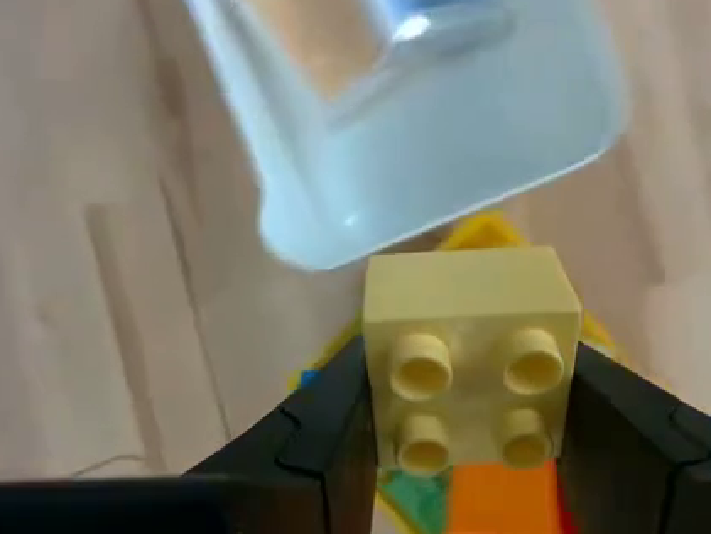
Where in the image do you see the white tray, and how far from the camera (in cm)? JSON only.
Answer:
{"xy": [439, 141], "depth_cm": 26.8}

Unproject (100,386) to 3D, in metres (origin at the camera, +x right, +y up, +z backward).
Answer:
(-0.131, -0.062, -0.301)

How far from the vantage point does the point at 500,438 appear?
0.281 feet

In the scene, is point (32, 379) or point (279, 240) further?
point (32, 379)

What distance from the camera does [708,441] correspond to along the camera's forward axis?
59mm

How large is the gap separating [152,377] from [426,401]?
24.4 cm

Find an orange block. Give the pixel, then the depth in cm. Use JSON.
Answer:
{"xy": [502, 521], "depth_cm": 15.6}

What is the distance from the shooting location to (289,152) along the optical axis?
279mm

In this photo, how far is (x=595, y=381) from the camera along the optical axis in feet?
0.257

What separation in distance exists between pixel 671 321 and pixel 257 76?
9.20 inches

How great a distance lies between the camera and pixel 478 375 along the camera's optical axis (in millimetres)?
82

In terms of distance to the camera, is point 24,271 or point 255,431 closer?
point 255,431

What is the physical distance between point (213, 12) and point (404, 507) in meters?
0.218

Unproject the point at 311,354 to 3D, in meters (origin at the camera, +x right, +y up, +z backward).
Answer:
(-0.021, -0.044, -0.284)

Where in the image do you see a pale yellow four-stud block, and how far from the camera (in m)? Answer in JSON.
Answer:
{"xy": [472, 360], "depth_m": 0.081}

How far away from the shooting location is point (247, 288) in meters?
0.289

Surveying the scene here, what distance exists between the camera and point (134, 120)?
0.974 ft

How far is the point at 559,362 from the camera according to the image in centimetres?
7.8

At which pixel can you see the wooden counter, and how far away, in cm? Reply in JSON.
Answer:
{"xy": [34, 261], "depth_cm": 30.6}

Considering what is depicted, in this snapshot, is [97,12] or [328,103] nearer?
[328,103]

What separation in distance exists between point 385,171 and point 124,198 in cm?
13.7
